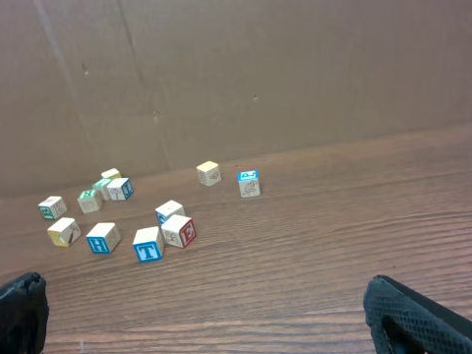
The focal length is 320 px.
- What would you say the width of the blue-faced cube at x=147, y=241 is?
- 4 centimeters
